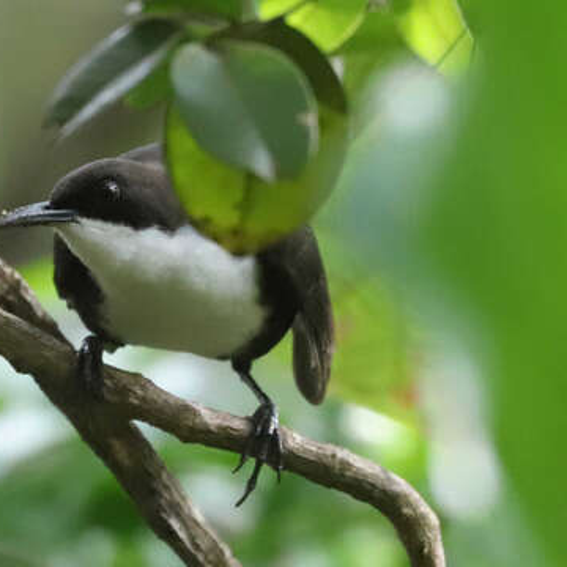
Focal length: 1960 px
the bird at (181, 285), width
(Unit: mm) Answer in a sentence.
It's about 80 mm across.

Tell me how far into the scene the bird at (181, 285) sits, measured from the camera. (Unit: mm) Answer in a sentence.
Its depth is about 663 mm.

